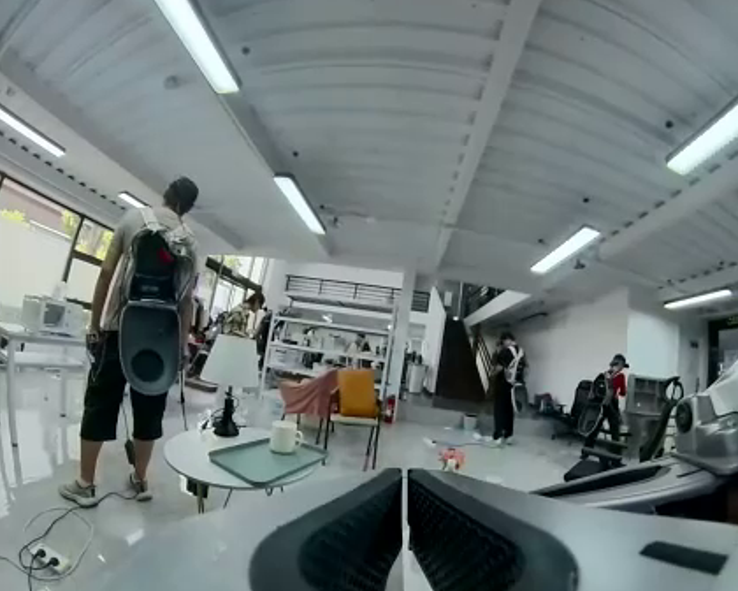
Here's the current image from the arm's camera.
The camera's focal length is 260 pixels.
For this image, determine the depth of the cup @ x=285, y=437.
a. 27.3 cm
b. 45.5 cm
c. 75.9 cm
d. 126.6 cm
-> c
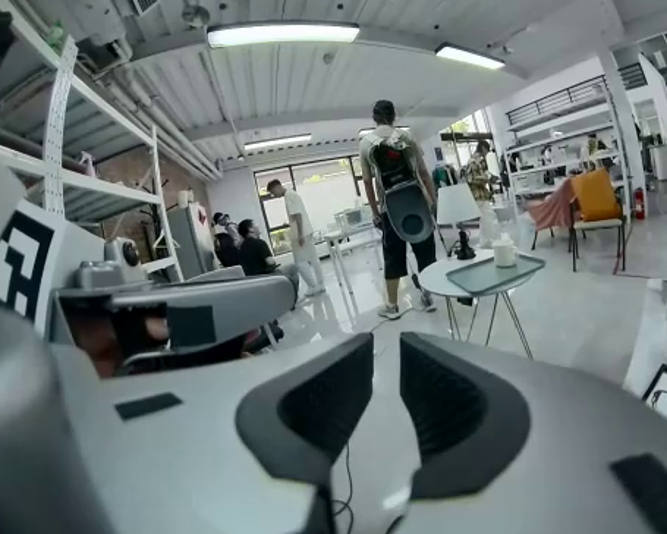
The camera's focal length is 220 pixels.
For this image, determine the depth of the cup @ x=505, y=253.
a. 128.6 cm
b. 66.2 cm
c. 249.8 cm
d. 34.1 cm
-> b
